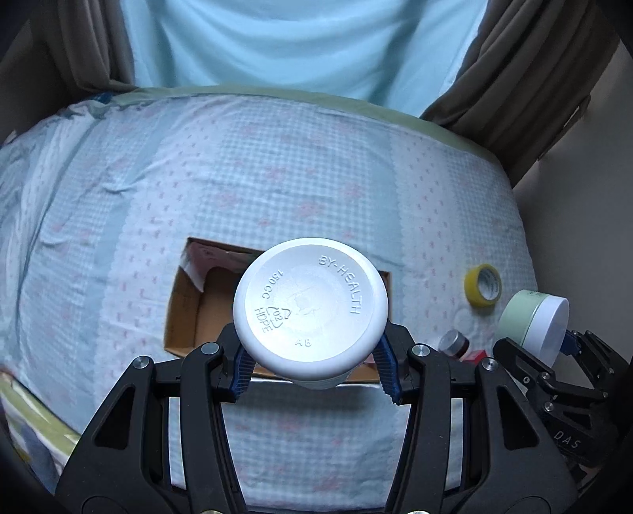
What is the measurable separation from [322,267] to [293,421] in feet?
1.162

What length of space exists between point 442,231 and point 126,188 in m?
0.716

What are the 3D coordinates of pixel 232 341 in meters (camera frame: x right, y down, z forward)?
(-0.033, 0.039, 0.086)

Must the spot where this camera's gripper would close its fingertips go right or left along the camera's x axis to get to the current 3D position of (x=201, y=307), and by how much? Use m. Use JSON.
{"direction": "left", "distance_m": 0.187}

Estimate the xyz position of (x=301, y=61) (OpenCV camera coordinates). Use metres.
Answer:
(-0.055, -0.629, 0.678)

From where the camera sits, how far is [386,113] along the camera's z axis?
24.20 inches

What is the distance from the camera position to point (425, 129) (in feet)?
2.020

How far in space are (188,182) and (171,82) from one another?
707 mm

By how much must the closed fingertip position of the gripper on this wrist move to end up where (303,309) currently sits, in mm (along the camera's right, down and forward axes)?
(-4, -11, -48)

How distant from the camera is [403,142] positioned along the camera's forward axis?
57.1 centimetres

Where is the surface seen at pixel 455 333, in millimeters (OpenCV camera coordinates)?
(255, 170, 373)

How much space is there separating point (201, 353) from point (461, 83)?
81.6 centimetres

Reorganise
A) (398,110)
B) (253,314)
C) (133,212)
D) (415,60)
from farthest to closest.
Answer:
1. (398,110)
2. (415,60)
3. (133,212)
4. (253,314)

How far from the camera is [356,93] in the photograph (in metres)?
0.790

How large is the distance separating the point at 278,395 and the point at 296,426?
0.206ft

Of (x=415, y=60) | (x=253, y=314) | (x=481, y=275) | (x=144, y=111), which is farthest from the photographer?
(x=415, y=60)

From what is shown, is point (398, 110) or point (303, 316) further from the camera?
point (398, 110)

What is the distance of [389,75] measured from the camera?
0.696m

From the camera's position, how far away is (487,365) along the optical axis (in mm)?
62

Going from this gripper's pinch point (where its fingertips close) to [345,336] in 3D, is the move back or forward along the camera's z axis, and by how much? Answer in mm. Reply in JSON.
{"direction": "back", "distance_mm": 54}

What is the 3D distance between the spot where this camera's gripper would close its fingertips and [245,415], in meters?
0.313

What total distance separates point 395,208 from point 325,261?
436mm

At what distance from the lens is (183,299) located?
0.302 m

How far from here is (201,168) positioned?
45.9 cm

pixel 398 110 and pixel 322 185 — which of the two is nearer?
pixel 322 185

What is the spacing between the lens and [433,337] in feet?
1.310

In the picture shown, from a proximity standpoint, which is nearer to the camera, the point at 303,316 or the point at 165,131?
the point at 303,316
